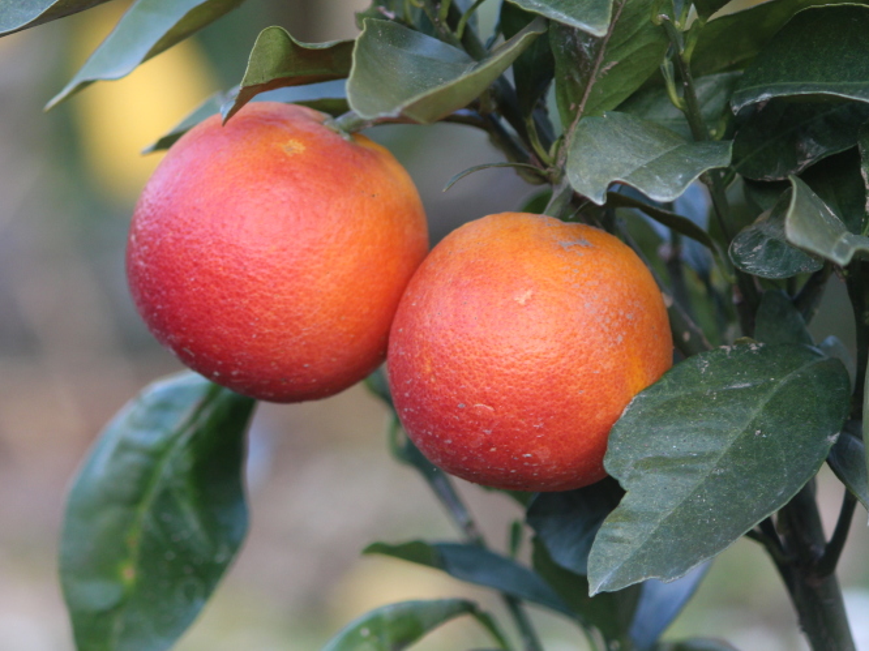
how wide would u say the orange fruit @ (274, 252) is
I need it in inches.
Answer:
2.7 in
